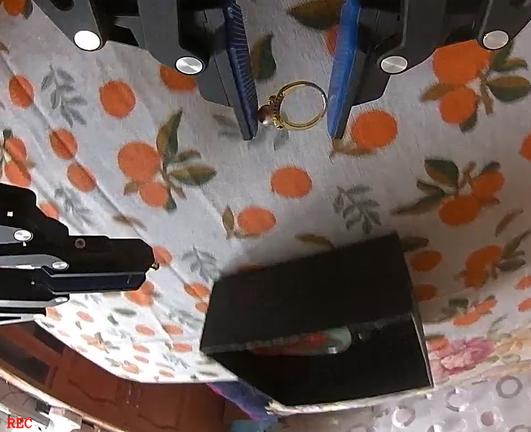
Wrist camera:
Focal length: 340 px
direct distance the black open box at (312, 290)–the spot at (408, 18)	15.1 cm.
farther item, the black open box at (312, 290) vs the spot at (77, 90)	The black open box at (312, 290).
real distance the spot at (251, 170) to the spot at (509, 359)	123.6 cm.
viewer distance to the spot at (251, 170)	17.0 cm.
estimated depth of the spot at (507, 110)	12.7 cm.
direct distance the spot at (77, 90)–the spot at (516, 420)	216.4 cm.
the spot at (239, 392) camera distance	116.4 cm.
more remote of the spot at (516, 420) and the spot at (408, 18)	The spot at (516, 420).
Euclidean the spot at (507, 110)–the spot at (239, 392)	128.2 cm.
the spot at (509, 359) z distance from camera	88.6 cm.
